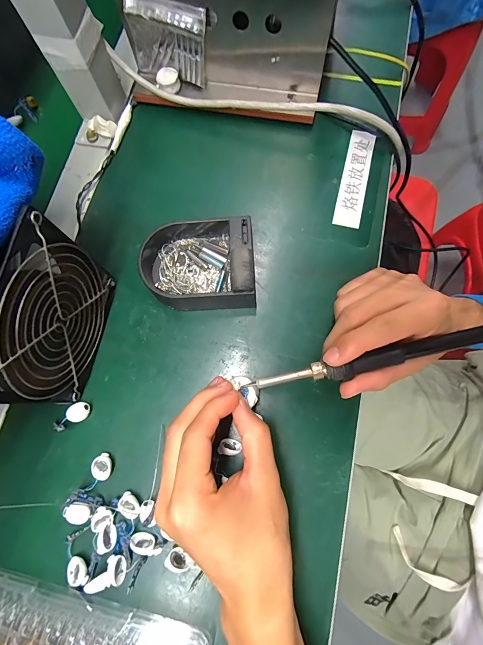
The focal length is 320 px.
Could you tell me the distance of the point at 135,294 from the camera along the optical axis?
11.98 inches

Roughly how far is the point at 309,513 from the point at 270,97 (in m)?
0.403

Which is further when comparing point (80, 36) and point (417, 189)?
point (417, 189)

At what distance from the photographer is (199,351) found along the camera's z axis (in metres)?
0.288

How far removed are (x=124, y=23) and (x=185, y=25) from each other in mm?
65

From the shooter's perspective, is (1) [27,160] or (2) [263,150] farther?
(2) [263,150]

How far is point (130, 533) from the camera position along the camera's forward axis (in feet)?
0.809

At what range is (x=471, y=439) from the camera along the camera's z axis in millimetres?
392

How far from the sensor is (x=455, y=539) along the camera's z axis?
0.364 m

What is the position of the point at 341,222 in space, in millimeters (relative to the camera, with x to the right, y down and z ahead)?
(98, -98, 316)

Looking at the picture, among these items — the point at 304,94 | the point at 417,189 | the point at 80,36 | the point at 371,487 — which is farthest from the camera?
the point at 417,189

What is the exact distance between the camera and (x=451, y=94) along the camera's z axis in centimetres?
101.9

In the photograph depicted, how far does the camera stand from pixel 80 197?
1.090ft

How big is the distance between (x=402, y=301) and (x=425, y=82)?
4.694 feet

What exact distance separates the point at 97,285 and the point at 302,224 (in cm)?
19.8

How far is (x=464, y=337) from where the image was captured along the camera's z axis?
23.1 cm

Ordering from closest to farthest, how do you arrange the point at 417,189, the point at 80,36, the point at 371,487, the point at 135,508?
the point at 135,508 < the point at 80,36 < the point at 371,487 < the point at 417,189

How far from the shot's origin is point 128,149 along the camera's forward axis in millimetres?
352

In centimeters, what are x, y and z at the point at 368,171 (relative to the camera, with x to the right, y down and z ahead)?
(12.9, -15.4, 32.9)

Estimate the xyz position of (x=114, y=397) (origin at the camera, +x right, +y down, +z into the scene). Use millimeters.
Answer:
(-111, 65, 283)

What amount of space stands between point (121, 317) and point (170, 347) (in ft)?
0.182

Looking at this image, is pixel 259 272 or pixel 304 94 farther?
pixel 304 94

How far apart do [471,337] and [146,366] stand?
257mm
